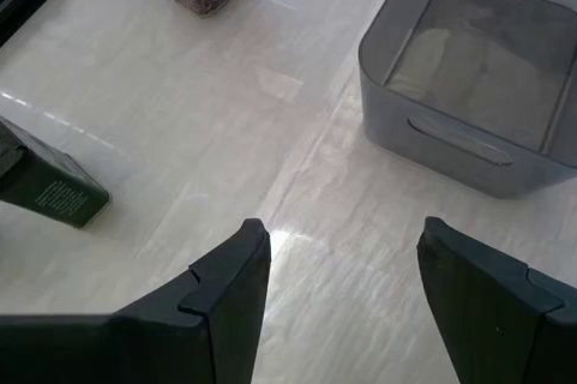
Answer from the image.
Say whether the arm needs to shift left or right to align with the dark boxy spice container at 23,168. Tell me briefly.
Should be left.

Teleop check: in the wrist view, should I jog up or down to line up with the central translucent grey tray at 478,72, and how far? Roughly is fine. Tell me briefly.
Estimate: 0.03 m up.

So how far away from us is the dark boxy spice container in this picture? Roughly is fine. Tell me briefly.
Depth: 0.20 m.

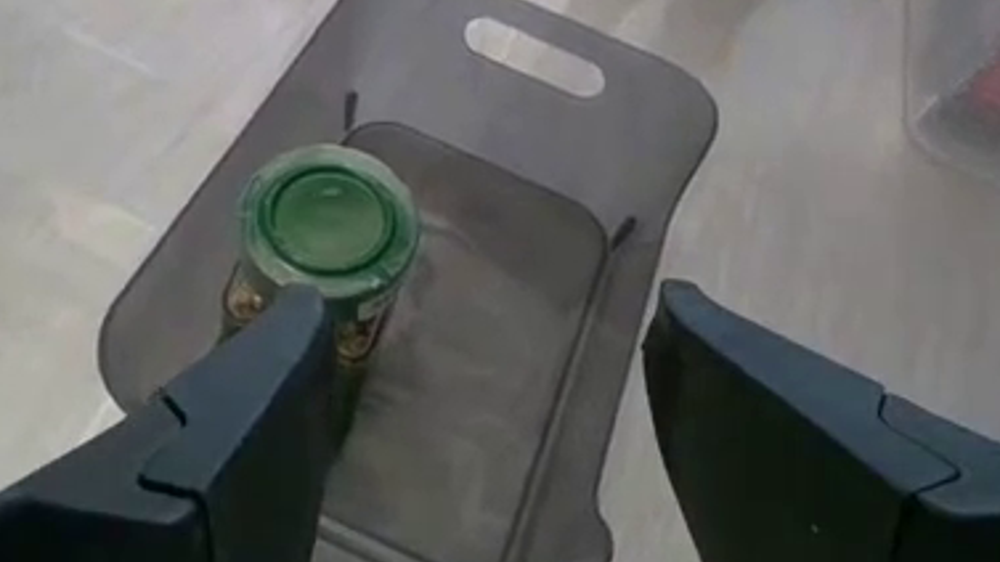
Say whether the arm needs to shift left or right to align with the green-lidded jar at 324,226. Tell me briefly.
Should be left.

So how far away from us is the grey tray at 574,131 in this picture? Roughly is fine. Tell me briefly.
Depth: 0.34 m.

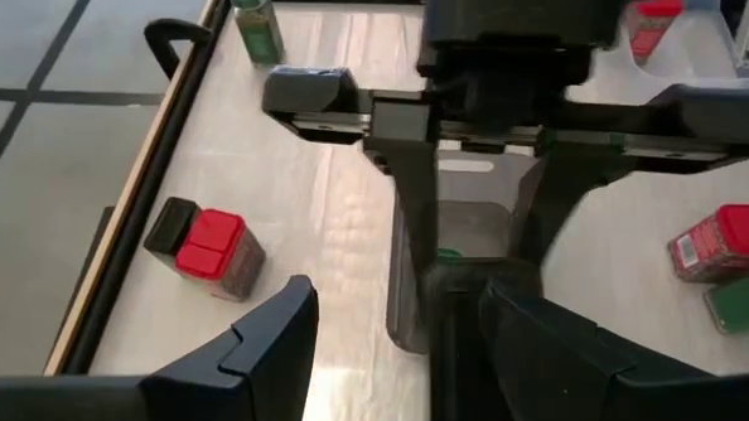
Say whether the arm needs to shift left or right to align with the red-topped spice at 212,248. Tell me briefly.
Should be left.

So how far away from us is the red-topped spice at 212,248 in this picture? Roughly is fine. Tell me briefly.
Depth: 0.37 m.

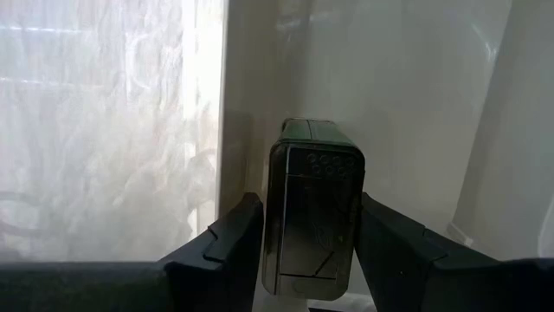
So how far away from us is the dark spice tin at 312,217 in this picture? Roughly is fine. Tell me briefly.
Depth: 0.09 m.

